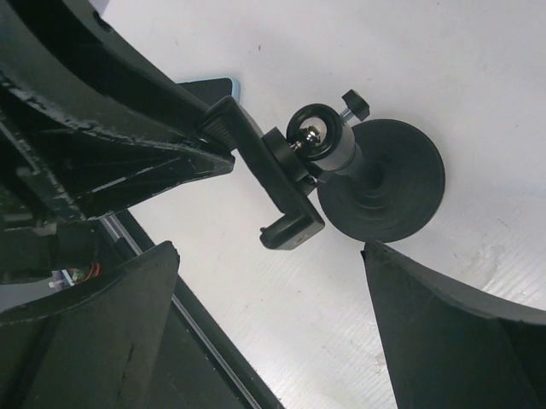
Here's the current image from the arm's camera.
How far away from the viewer does the spot at 78,295 sit?
Around 0.086 m.
How far off is the spot at 110,255 from whoever took this picture?
It's about 0.456 m away.
I need to know: is the spot at 128,286 over 0.2 m from the camera?
no
distance from camera to the spot at 271,389?
The camera is 0.343 m from the spot at 271,389.
For this image, determine the depth of the spot at 152,391.
0.411 m or so.
Find the distance between the spot at 110,255 and the spot at 152,391.
roughly 0.185 m
Does the camera see the spot at 296,288 from a shorter distance than the spot at 480,376?
no
